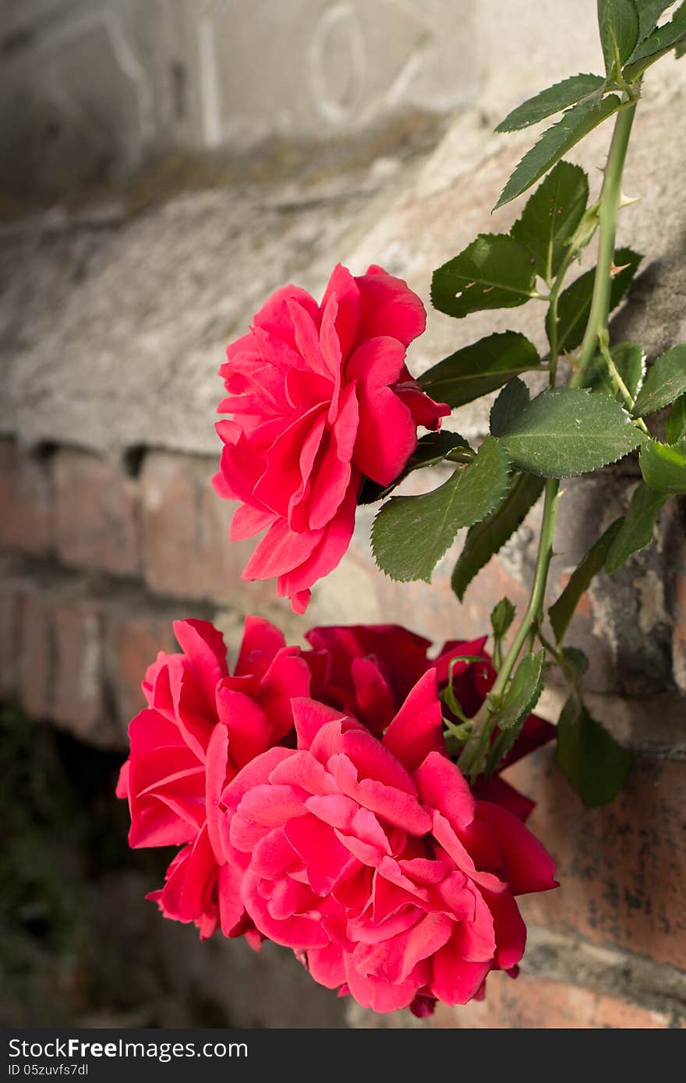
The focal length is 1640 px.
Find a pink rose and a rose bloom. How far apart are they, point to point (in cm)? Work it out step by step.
Pink rose: pixel (319, 421), depth ~ 40.0 cm
Rose bloom: pixel (382, 858), depth ~ 38.9 cm
Offset in the image plane ~ 10.6 cm
Depth offset = 40.0 - 38.9 = 1.1 cm
Straight-line distance = sqrt(offset in the image plane**2 + depth offset**2) = sqrt(10.6**2 + 1.1**2) = 10.7 cm
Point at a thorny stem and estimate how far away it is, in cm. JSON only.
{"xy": [578, 377], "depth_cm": 43.6}
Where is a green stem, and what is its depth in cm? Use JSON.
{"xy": [520, 637], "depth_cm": 43.1}
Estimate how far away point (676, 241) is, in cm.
49.2
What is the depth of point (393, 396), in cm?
39.3
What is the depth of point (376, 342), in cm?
39.9
